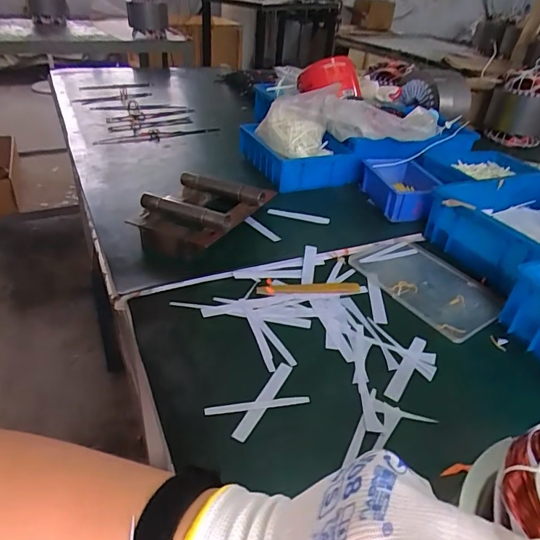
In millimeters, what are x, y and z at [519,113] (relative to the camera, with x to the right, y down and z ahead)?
(631, -397, 1116)

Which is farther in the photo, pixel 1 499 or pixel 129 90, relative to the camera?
pixel 129 90

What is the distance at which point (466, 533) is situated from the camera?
0.500 feet

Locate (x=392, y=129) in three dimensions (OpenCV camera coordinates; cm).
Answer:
(21.4, -24.6, 77.1)

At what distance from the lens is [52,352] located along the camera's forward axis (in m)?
1.54

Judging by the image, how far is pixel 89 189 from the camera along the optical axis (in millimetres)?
776

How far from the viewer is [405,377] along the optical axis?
1.489ft

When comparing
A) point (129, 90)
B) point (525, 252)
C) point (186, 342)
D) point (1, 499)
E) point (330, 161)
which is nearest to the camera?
point (1, 499)

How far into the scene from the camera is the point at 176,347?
18.60 inches

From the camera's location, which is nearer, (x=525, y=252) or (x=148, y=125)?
(x=525, y=252)

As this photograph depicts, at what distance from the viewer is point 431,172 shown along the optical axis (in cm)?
83.9

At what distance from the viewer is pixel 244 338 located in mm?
480

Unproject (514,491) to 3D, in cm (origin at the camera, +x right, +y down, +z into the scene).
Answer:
(10.9, 9.9, 19.6)

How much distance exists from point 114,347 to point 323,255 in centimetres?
101.8

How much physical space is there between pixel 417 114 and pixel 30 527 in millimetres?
804

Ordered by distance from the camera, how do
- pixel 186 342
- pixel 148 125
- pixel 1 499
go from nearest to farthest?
1. pixel 1 499
2. pixel 186 342
3. pixel 148 125

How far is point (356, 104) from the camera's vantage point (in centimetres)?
77.4

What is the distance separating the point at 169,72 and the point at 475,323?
1.22m

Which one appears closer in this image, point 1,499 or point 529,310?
point 1,499

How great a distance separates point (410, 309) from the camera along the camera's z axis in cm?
54.6

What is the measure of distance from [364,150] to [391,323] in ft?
1.27

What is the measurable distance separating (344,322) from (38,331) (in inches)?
56.76

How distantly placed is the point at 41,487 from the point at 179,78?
1.37 meters
